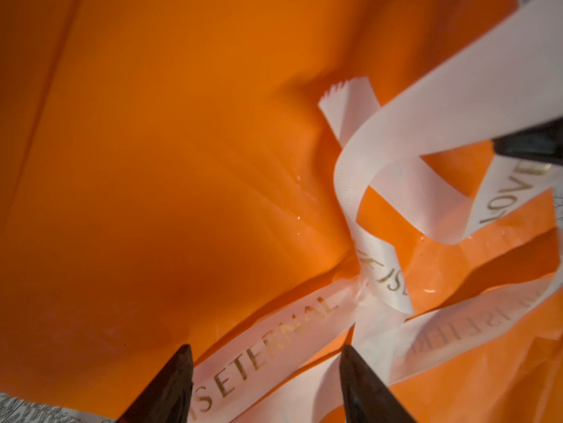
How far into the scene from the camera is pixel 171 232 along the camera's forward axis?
0.086 m

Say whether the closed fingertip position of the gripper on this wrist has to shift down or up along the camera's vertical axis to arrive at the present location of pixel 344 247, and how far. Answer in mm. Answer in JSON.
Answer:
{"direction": "up", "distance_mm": 39}

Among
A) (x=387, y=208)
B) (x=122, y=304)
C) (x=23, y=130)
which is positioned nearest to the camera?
(x=23, y=130)

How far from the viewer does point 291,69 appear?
0.272 feet

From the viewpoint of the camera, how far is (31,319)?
0.079 m

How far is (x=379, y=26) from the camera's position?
88mm

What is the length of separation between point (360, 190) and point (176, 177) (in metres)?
0.066

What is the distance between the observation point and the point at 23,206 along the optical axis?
70mm

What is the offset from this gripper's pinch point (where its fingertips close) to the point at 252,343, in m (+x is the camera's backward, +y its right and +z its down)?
(-0.012, -0.007, 0.001)

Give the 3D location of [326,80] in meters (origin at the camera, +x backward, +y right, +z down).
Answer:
(-0.088, 0.016, -0.044)

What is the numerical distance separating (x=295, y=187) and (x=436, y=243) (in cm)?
8.6

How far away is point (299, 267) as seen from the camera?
0.349 feet

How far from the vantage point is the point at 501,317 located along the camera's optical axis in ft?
0.423

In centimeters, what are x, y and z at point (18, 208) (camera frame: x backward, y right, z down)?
(-7.0, -8.3, -0.1)

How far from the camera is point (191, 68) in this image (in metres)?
0.074

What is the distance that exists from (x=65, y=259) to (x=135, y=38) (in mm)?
71

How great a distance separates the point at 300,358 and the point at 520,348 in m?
0.141

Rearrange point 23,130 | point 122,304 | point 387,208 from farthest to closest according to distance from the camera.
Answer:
point 387,208, point 122,304, point 23,130

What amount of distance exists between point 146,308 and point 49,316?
0.033 metres

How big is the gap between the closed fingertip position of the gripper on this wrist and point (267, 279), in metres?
0.029

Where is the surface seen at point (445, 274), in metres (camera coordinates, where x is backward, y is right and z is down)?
(-0.132, 0.089, 0.032)

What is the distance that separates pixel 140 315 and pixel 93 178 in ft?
0.173

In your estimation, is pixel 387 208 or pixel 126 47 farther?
pixel 387 208

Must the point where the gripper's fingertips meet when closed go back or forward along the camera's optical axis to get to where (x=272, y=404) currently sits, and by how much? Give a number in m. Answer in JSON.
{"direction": "forward", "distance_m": 0.023}

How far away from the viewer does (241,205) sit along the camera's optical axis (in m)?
0.091

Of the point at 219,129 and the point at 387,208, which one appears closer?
the point at 219,129

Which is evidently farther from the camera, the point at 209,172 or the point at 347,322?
the point at 347,322
